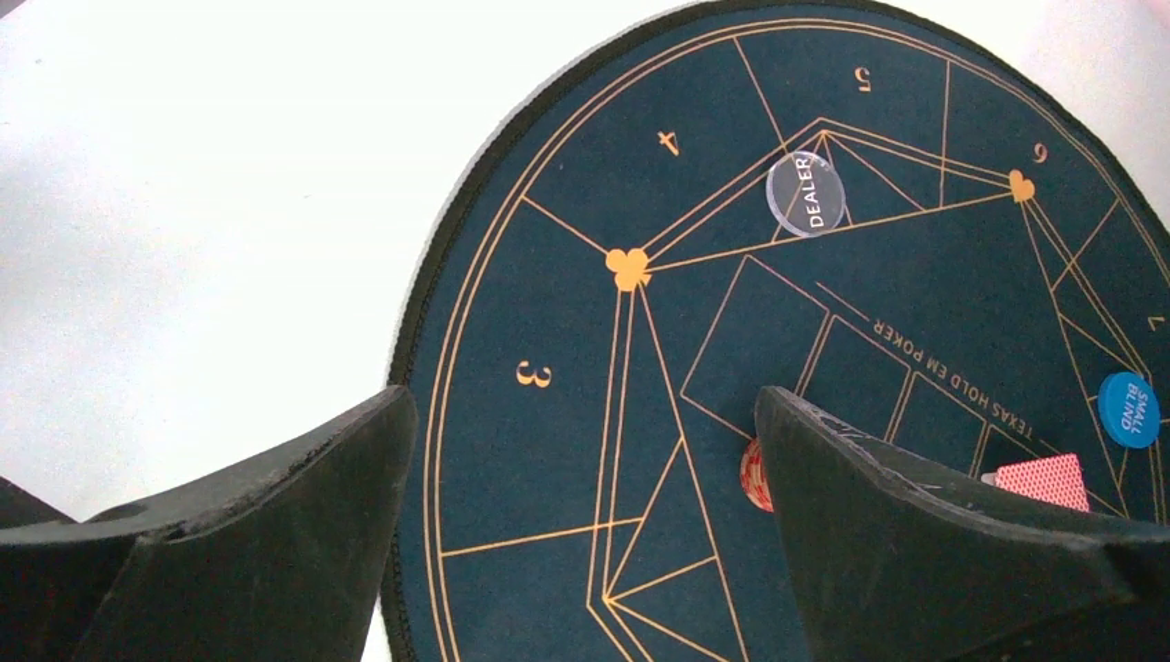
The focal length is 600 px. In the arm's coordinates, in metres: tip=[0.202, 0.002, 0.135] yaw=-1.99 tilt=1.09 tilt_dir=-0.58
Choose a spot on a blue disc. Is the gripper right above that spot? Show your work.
Blue disc: at (1127, 403)
Going straight down, the gripper lands at: (500, 421)
Offset right in the image ≈ 0.414 m
Offset up in the image ≈ 0.014 m
Image right, in the arm's axes = (cos(yaw), sin(yaw)) = (cos(-1.99), sin(-1.99)) = (-0.407, -0.913)
Image up, in the arm's axes = (-sin(yaw), cos(yaw)) = (0.913, -0.407)
Move = offset right × image right + offset up × image up = 0.414 × (-0.407, -0.913) + 0.014 × (0.913, -0.407) = (-0.156, -0.384) m
New position = tip + move = (0.202, 0.002) + (-0.156, -0.384) = (0.046, -0.382) m
Distance to move = √((-0.156)² + (-0.384)²) = 0.414 m
Lined up (within 0.02 m)? 0.414 ≥ 0.02, so no
